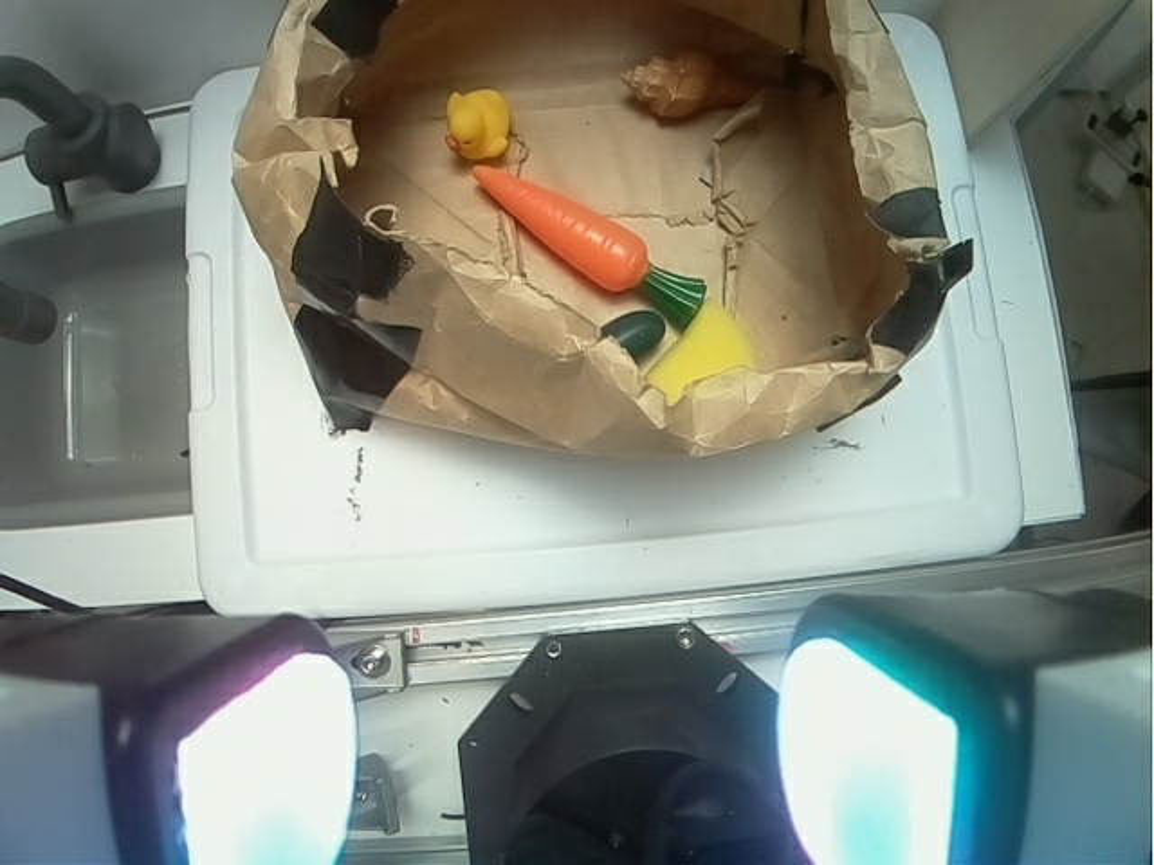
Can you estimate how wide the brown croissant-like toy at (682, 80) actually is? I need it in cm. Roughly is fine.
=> 3
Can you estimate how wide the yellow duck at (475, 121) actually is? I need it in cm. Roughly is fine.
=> 3
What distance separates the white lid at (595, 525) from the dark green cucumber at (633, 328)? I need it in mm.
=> 95
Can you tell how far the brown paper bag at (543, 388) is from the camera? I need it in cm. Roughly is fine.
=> 21
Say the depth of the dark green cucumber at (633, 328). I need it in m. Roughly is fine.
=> 0.28
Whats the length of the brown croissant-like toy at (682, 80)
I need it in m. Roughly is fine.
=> 0.05
